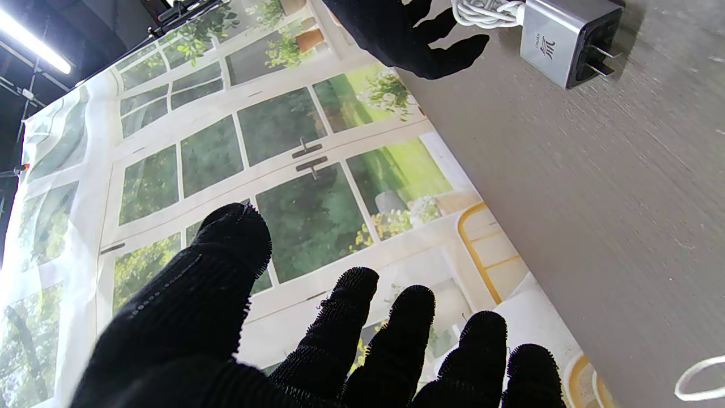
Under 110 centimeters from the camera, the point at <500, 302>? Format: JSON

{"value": true}

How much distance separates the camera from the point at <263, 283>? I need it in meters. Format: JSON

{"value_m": 0.601}

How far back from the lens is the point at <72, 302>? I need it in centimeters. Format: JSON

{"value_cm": 65.5}

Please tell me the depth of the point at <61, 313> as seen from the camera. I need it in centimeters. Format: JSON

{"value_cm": 65.2}

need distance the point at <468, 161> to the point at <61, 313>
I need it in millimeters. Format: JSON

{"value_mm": 888}

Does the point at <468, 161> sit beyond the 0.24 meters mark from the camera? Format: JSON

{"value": true}

